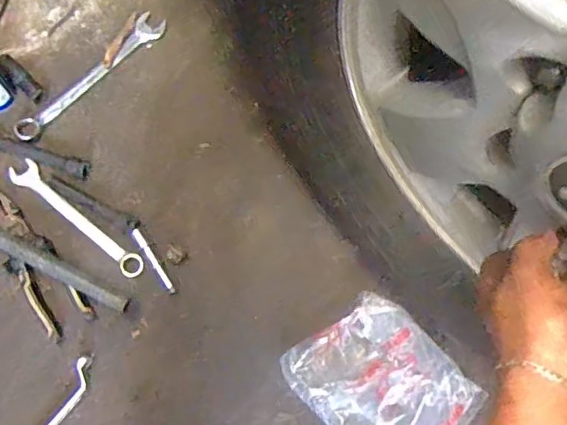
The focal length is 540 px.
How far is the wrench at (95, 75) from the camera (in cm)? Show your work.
Edges: (24, 141), (163, 19)
Actual size across the line of sight ≈ 25.1 cm
Apparent size = √((163 - 24)² + (141 - 19)²) = 185 px
Depth = focal length × actual size / apparent size = 540 × 25.1 / 185 = 73.3 cm
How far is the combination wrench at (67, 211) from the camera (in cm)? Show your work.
Edges: (12, 167), (141, 273)
Actual size across the line of sight ≈ 21.1 cm
Apparent size = √((141 - 12)² + (273 - 167)²) = 167 px
Depth = focal length × actual size / apparent size = 540 × 21.1 / 167 = 68.2 cm
